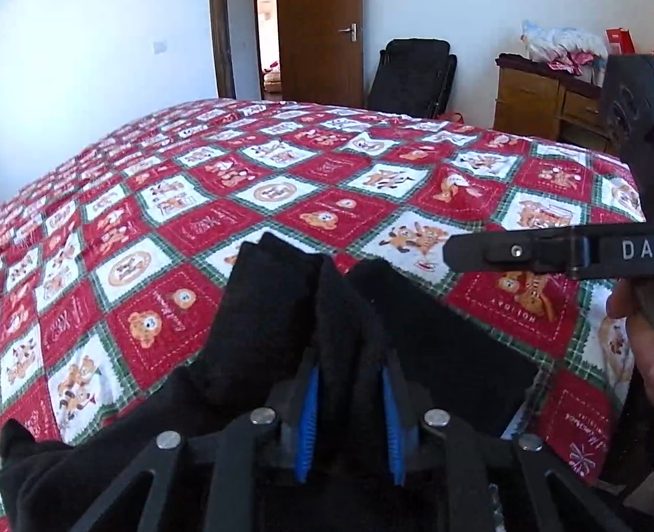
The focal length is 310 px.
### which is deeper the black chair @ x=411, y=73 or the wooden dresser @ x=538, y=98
black chair

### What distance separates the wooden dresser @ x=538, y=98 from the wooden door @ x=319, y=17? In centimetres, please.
179.8

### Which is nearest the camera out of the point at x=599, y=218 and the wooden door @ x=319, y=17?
point at x=599, y=218

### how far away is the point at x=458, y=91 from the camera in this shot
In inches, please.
64.3

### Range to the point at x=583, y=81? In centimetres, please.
76.7

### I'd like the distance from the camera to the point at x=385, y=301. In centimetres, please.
19.0

